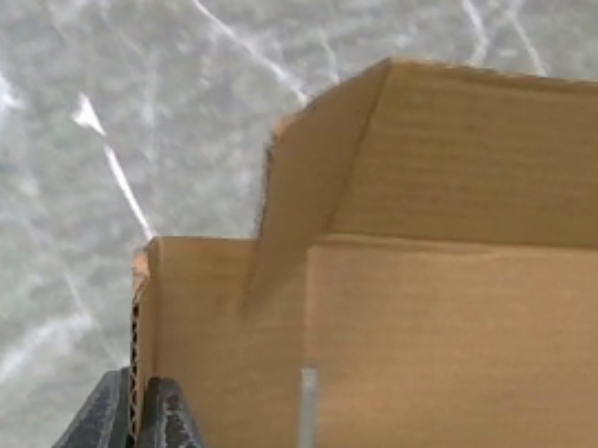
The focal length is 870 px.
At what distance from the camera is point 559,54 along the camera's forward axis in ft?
1.440

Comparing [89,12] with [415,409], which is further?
[89,12]

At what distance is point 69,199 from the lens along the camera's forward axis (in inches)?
13.76

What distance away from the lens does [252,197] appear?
1.177 feet

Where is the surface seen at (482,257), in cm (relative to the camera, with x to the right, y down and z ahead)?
(4.4, 0.9, 22.1)

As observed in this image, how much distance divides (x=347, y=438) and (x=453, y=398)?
29 millimetres

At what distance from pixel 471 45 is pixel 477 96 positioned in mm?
261

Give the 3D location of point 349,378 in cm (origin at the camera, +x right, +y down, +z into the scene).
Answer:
(1.2, 3.7, 20.9)

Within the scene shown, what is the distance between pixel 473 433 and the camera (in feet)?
0.721

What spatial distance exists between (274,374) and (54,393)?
12.2 centimetres

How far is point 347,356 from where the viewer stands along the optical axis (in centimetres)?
20.9

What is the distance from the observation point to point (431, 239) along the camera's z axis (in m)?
0.216

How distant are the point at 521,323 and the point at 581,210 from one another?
0.031 meters

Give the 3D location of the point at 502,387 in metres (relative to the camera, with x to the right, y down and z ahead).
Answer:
(0.050, 0.041, 0.223)

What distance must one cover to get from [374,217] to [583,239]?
59 mm

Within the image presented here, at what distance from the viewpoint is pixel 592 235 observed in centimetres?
22.9

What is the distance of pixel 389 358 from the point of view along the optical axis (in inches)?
8.37

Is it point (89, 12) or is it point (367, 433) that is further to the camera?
point (89, 12)

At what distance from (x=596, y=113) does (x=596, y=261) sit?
0.049 m

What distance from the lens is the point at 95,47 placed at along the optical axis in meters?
0.416

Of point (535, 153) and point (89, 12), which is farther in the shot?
point (89, 12)
